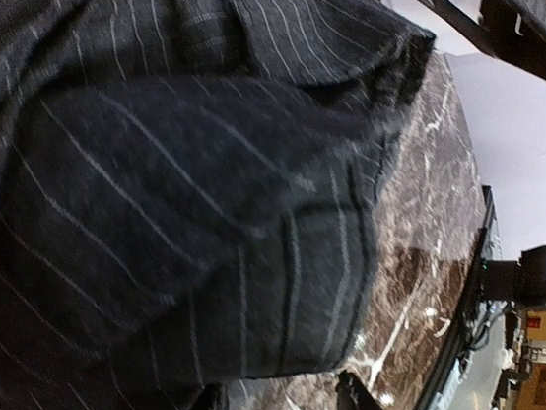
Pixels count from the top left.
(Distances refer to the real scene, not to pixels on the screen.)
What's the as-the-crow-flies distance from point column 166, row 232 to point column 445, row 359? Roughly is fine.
42 cm
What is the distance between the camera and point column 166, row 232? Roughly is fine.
6 cm
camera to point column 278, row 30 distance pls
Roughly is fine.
13 cm
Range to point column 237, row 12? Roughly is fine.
12 cm
